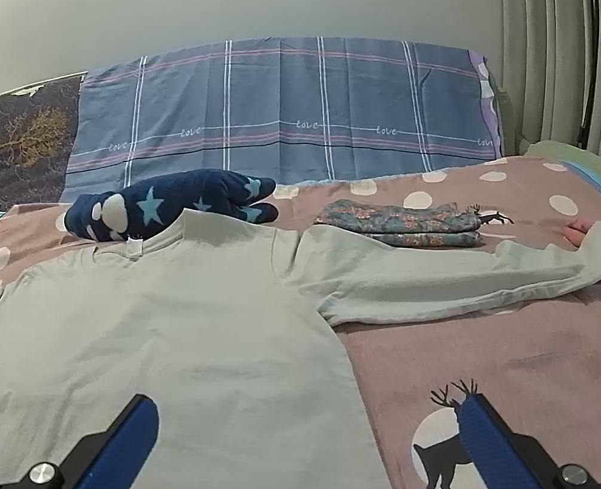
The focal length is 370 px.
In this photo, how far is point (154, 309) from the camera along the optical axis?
0.348m

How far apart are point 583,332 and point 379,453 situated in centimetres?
22.7

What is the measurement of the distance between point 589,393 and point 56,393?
1.411 ft

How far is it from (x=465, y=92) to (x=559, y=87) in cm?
40.0

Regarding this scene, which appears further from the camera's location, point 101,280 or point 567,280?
point 101,280

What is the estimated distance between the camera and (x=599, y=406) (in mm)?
191

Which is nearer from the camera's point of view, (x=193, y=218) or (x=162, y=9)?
(x=193, y=218)

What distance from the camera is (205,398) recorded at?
241 mm

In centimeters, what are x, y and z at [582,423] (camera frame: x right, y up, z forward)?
(20.7, -12.2, 18.4)

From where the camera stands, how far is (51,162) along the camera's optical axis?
1.027 metres

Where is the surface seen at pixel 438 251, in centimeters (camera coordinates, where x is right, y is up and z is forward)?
(16.6, -0.6, 42.0)

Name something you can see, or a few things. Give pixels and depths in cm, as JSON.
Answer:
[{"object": "headboard", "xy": [283, 109], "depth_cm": 109.3}, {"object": "folded floral garment", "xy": [402, 223], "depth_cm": 44.9}, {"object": "bed", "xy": [576, 367], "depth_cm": 22.9}]

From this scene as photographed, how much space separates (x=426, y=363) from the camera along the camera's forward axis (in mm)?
268

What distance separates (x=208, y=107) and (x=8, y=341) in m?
0.948

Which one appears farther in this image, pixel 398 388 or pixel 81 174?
pixel 81 174

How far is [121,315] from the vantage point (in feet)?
1.117

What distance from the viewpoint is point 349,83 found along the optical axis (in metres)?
1.127

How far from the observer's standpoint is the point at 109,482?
0.069m
